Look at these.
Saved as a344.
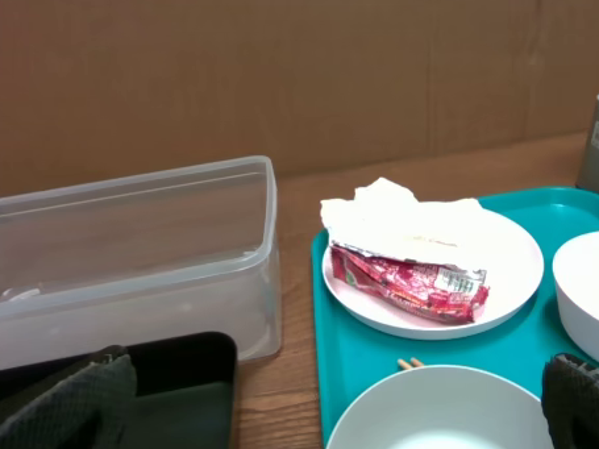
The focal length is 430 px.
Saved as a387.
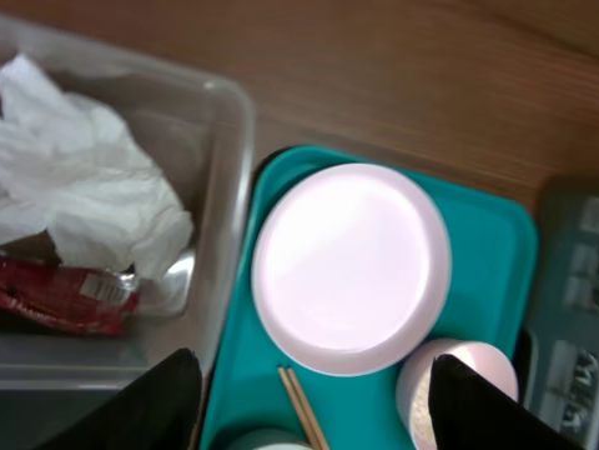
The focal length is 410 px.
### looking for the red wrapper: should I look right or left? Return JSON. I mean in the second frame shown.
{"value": "left"}

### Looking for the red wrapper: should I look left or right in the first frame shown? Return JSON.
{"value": "right"}

